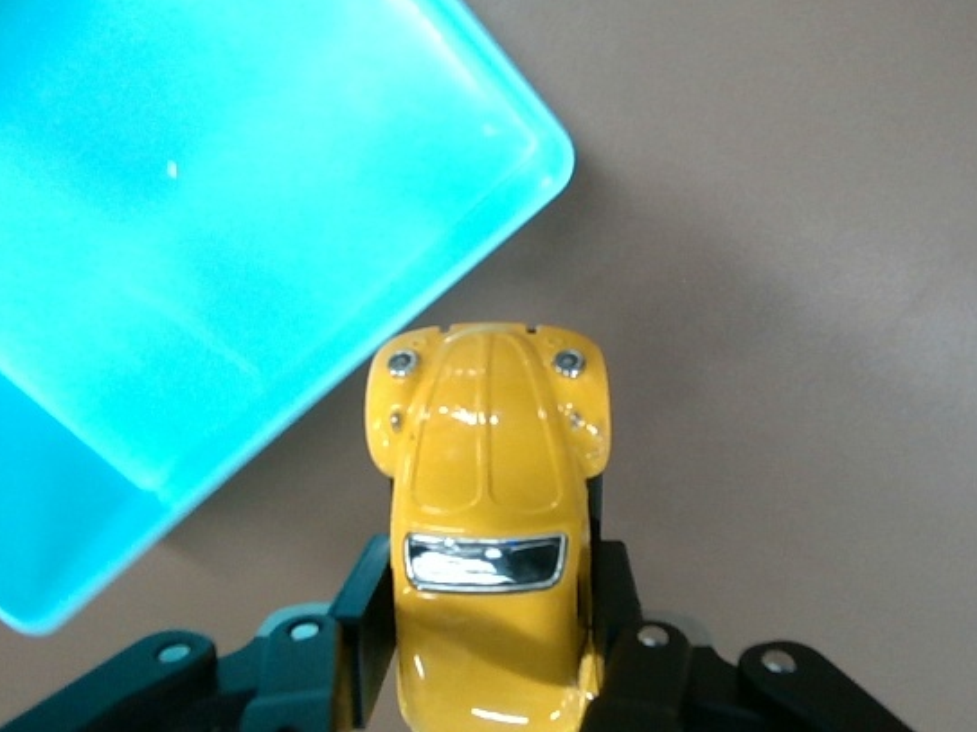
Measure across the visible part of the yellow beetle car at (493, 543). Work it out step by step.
Physical size ≈ 3.8 cm
Opposite edges: (391, 543), (589, 543)
Size in pixels = 589 - 391 = 198 px
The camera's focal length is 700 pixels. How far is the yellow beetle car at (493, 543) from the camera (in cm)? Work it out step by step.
Depth = focal length · physical size / size in pixels = 700 · 3.8 / 198 = 13.4 cm
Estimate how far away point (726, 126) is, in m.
0.337
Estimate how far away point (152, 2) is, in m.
0.317
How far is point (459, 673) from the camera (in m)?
0.133
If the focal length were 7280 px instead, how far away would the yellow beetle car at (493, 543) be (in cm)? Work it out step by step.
Depth = focal length · physical size / size in pixels = 7280 · 3.8 / 198 = 139.7 cm
